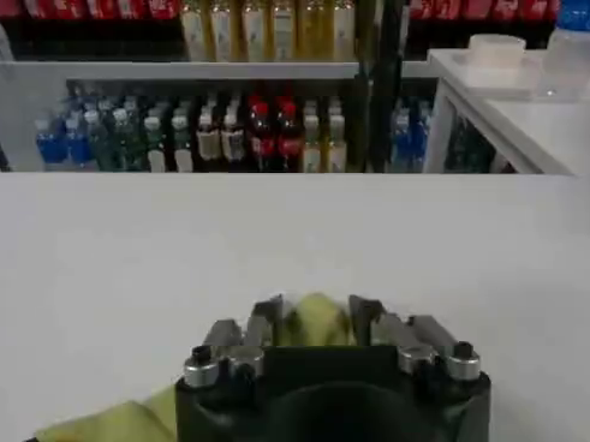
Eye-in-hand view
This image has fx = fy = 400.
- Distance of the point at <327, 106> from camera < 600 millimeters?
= Nope
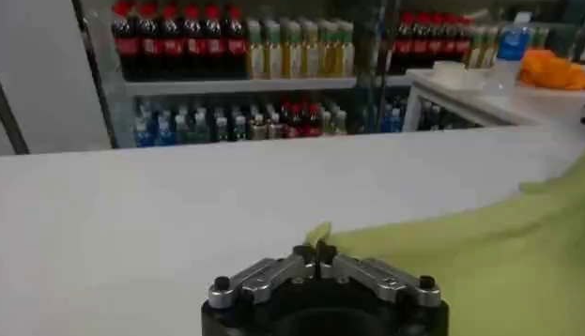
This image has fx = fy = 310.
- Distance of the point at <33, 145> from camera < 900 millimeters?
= Nope
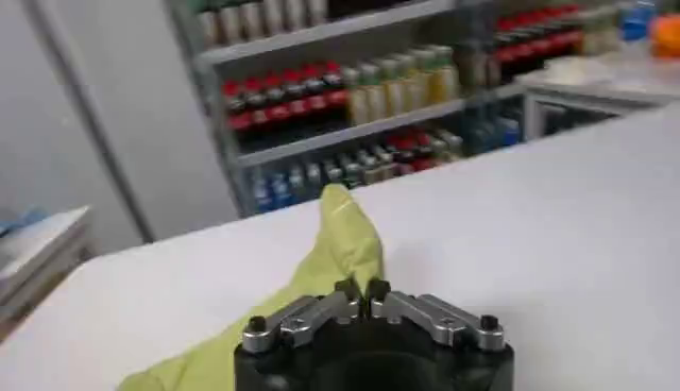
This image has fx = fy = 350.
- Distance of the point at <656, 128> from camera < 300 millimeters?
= Nope
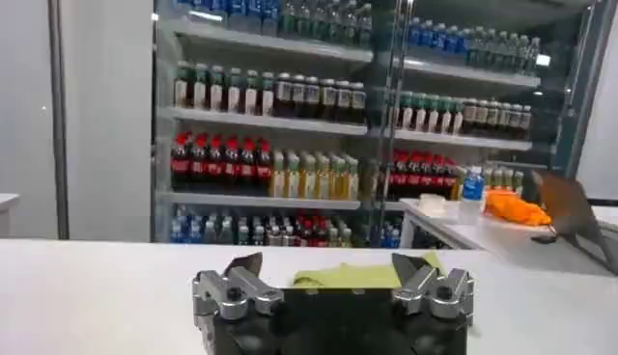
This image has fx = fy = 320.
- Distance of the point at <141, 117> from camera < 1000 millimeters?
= Nope
